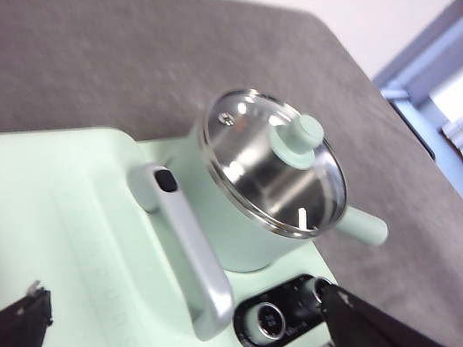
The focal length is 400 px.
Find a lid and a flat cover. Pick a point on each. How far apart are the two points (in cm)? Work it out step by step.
Lid: pixel (273, 158), depth ≈ 33.7 cm
Flat cover: pixel (41, 228), depth ≈ 28.2 cm
Offset across the image ≈ 18.4 cm
Depth offset = 33.7 − 28.2 = 5.5 cm
Straight-line distance = √(offset across the image² + depth offset²) = √(18.4² + 5.5²) = 19.2 cm
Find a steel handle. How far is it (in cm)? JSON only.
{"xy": [185, 247], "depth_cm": 28.7}
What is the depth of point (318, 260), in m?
0.450
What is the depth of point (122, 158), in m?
0.349
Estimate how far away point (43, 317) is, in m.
0.119
